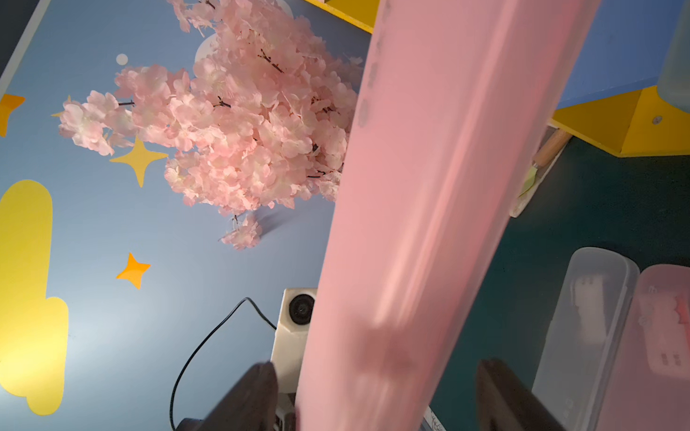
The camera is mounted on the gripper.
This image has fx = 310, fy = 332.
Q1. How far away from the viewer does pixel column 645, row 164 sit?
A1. Close to 13 in.

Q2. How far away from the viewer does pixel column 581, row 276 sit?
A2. Close to 14 in.

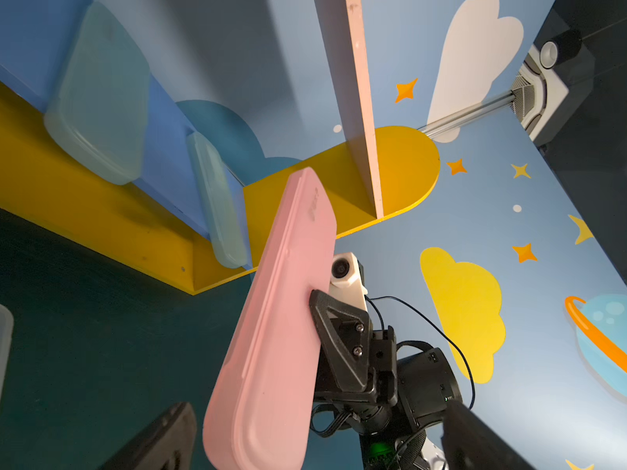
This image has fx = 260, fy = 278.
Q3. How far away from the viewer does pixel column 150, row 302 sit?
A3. Close to 17 in.

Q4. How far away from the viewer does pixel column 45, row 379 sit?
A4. Close to 11 in.

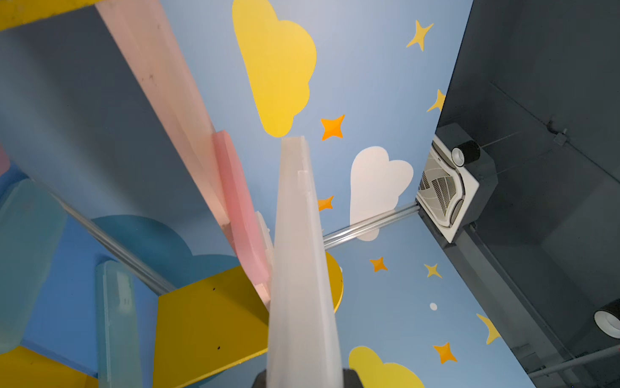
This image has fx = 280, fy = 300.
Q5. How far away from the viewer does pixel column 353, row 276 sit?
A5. Close to 37 in.

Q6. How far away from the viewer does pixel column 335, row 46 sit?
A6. Close to 21 in.

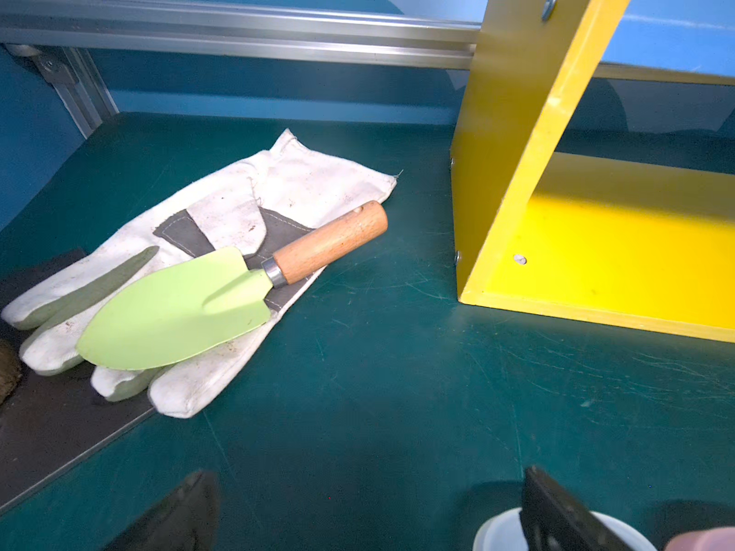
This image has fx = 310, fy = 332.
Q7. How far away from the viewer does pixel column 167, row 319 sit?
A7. Close to 7 in.

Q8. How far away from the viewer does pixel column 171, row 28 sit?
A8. Close to 12 in.

